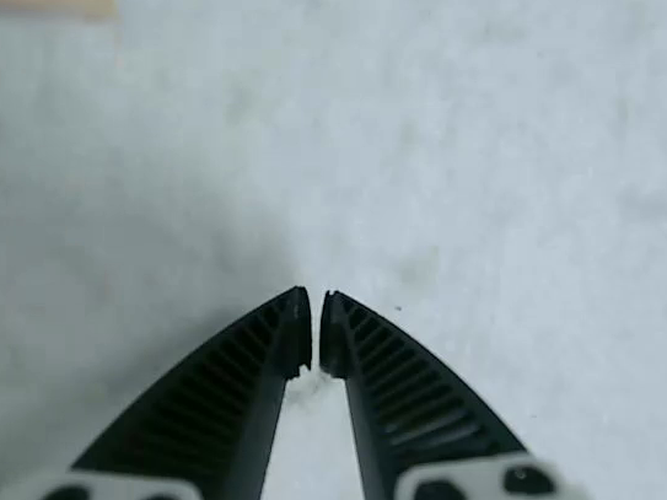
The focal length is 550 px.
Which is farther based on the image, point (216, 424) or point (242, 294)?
point (242, 294)

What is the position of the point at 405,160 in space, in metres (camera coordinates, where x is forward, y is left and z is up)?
(0.143, -0.019, 0.023)

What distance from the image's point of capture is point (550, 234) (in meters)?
0.156

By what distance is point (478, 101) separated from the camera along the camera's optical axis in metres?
0.148

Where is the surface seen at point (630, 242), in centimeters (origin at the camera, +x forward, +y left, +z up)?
(16.4, -8.9, 0.2)

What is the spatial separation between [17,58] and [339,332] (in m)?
0.088

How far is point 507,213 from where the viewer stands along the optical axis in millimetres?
152

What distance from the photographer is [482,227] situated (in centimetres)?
15.0

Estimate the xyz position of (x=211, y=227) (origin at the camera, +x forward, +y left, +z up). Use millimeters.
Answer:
(130, 28, 5)

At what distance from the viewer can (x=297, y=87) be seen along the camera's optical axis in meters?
0.134

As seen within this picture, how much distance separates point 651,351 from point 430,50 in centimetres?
11.3

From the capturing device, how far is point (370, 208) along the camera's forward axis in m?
0.140

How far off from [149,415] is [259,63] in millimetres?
83

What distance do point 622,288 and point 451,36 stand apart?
0.089 metres

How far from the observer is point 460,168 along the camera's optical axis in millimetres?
147

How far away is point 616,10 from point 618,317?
0.090 metres

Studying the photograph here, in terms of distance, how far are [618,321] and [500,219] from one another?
2.01 inches

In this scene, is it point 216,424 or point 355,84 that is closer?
point 216,424

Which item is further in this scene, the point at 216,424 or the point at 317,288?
the point at 317,288

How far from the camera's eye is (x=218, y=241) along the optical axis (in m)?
0.131

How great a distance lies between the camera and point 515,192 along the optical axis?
0.500 ft
